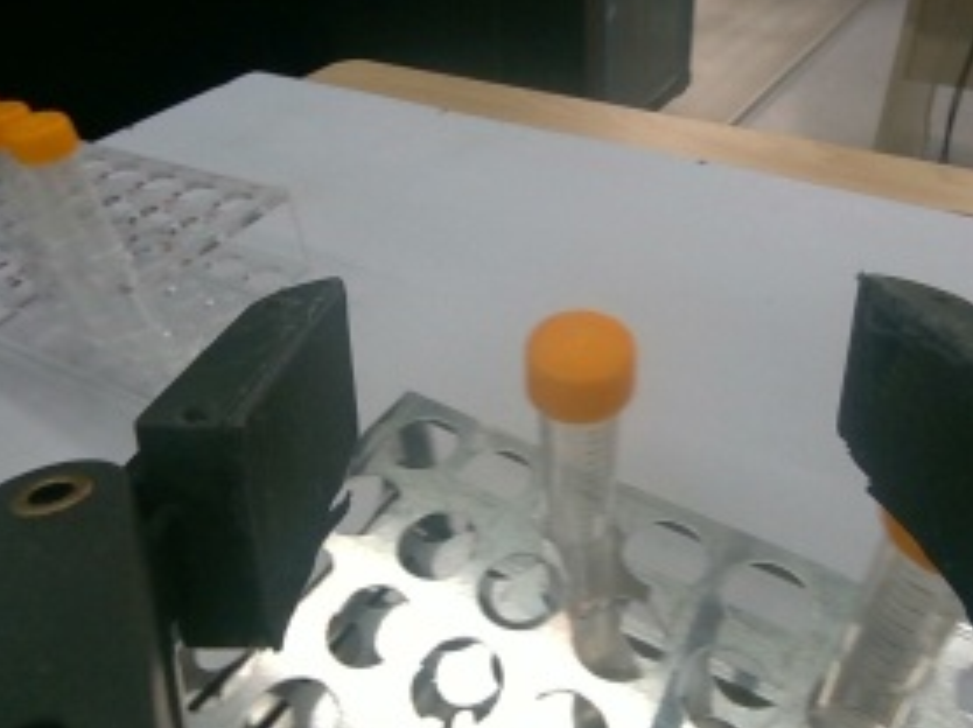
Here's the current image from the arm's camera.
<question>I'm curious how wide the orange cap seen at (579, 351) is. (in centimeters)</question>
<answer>That'd be about 2 centimeters.</answer>
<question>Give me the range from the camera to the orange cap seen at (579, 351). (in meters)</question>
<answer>The orange cap seen at (579, 351) sits about 0.14 meters away.</answer>
